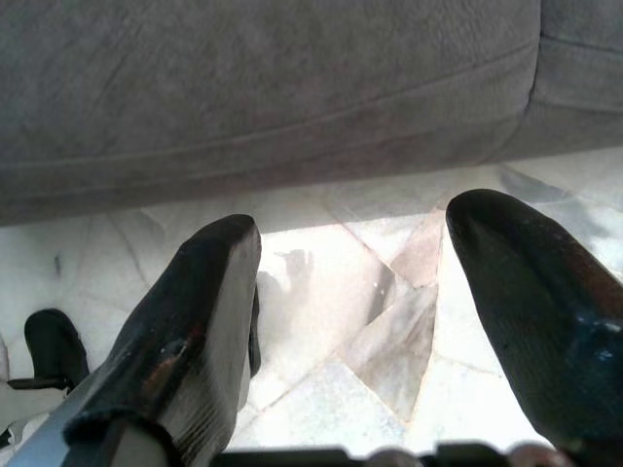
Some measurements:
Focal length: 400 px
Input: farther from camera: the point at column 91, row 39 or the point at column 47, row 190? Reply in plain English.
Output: The point at column 47, row 190, I'd say.
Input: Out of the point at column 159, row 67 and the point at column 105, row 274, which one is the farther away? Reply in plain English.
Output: The point at column 105, row 274, it's more distant.
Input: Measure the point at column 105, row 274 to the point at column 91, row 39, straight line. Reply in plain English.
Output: Straight line: 51.2 centimetres.
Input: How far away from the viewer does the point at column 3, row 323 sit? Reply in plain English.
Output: Around 62.4 centimetres.
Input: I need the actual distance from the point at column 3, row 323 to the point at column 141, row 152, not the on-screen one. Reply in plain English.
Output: approx 58.2 centimetres
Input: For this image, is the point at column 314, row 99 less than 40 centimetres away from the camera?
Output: yes
